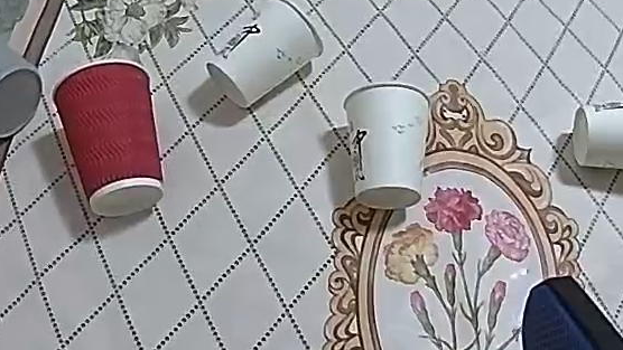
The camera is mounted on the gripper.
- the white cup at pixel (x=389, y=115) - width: 6.1 cm.
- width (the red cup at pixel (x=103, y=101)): 7.2 cm.
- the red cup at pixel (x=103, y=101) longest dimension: 12.4 cm.
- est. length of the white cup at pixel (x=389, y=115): 9.9 cm.
